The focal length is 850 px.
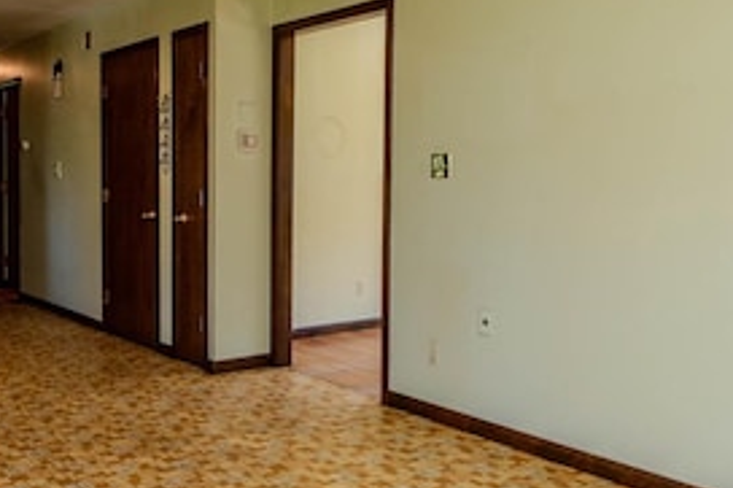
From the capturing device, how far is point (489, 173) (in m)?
4.32

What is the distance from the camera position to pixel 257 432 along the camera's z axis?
4.21m

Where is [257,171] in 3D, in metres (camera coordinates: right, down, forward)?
(-0.75, -0.48, 5.65)

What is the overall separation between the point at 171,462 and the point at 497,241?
189cm

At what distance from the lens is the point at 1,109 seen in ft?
28.1

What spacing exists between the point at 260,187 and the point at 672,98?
2.79 meters

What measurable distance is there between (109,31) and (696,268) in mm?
4730

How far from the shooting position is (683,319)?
3.61m

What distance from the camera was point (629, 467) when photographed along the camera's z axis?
3.77m

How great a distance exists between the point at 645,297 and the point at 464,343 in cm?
100

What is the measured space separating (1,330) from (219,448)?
357 cm

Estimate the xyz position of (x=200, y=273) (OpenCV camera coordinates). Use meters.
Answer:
(-1.13, 0.20, 5.59)

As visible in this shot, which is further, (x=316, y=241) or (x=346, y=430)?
(x=316, y=241)

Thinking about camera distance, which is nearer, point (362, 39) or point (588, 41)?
point (588, 41)

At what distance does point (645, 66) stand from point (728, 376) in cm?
127

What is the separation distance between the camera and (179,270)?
19.1ft

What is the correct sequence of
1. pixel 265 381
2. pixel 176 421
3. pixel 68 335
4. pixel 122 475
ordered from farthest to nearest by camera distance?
pixel 68 335, pixel 265 381, pixel 176 421, pixel 122 475

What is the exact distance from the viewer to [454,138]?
4472mm

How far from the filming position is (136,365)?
556cm

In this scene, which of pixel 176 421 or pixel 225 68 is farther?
pixel 225 68

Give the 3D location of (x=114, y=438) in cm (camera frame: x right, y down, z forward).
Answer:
(-124, 95, 398)

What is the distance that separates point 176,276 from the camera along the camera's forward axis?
584cm

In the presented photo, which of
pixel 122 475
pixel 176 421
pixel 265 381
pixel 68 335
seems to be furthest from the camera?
pixel 68 335
